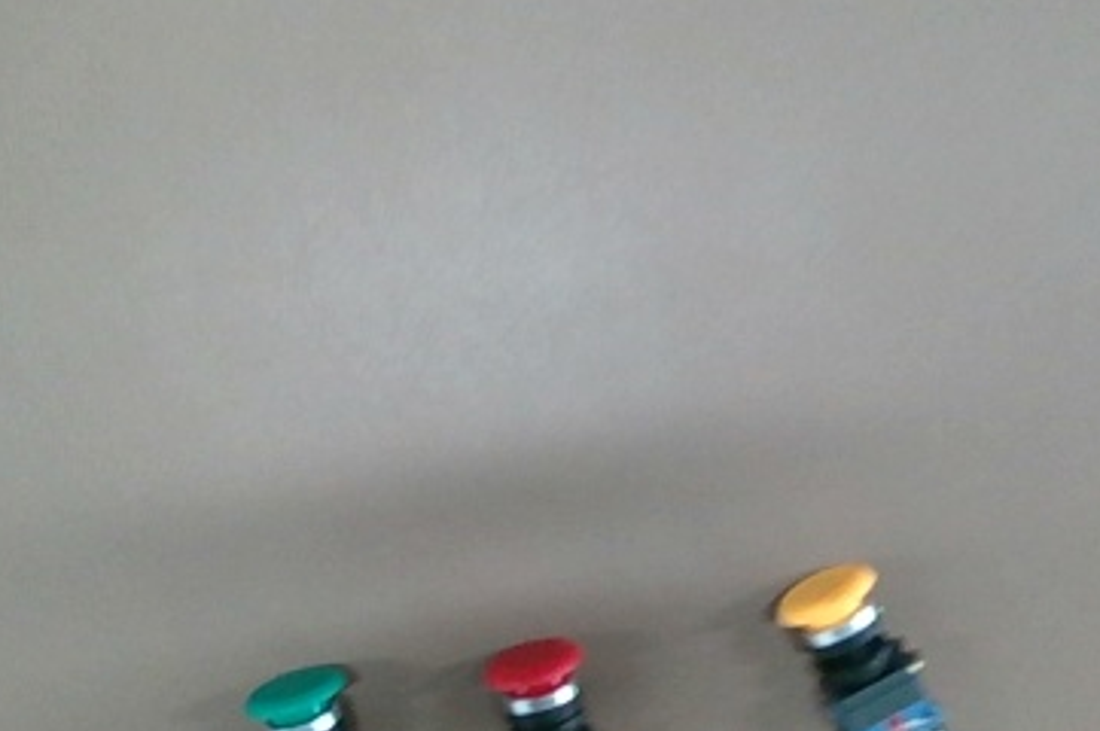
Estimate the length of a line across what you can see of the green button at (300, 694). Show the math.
Actual size ≈ 3.8 cm
Edge pixels: (254, 718), (346, 672)
Apparent size = √((346 - 254)² + (718 - 672)²) = 103 px
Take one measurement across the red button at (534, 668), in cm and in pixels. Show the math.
Actual size ≈ 3.7 cm
Edge pixels: (485, 677), (581, 661)
Apparent size = √((581 - 485)² + (677 - 661)²) = 97 px
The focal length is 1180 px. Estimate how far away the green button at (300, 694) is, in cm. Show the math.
Distance = focal length · actual size / apparent size = 1180 · 3.8 / 103 = 43.5 cm
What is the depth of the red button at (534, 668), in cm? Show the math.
Distance = focal length · actual size / apparent size = 1180 · 3.7 / 97 = 45.0 cm
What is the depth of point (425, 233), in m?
0.456
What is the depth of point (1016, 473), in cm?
47.6
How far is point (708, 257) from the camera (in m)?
0.463
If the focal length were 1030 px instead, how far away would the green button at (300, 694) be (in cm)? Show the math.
Distance = focal length · actual size / apparent size = 1030 · 3.8 / 103 = 38.0 cm
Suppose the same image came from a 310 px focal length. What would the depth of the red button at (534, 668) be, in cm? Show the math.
Distance = focal length · actual size / apparent size = 310 · 3.7 / 97 = 11.8 cm
